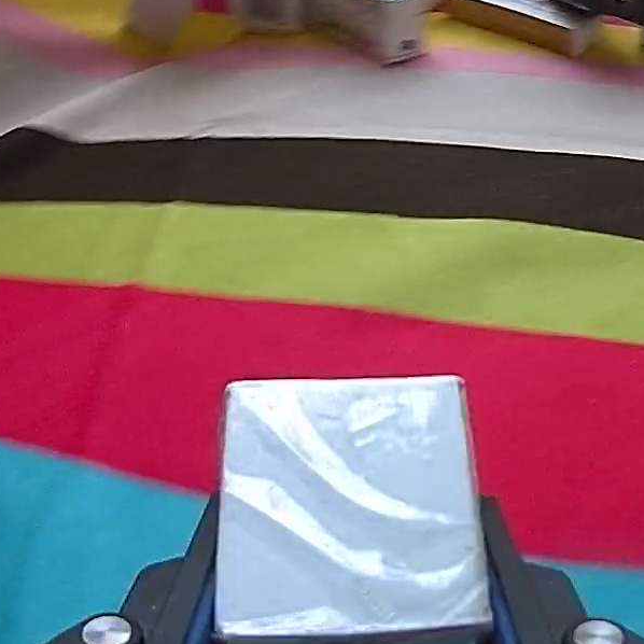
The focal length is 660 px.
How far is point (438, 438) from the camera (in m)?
0.105
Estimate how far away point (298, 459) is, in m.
0.103
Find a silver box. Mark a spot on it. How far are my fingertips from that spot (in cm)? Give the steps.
Where the fingertips would meet: at (361, 527), depth ≈ 12.9 cm
Silver box: at (346, 507), depth ≈ 9.8 cm
Forward = object depth - fingertip depth = 9.8 - 12.9 = -3.1 cm
Right of the fingertips ≈ -0.3 cm
Down from the fingertips ≈ -1.2 cm
Distance = sqrt(forward^2 + right^2 + down^2) = sqrt((-3.1)^2 + (-0.3)^2 + (-1.2)^2) = 3.3 cm
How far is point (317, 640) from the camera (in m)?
0.087
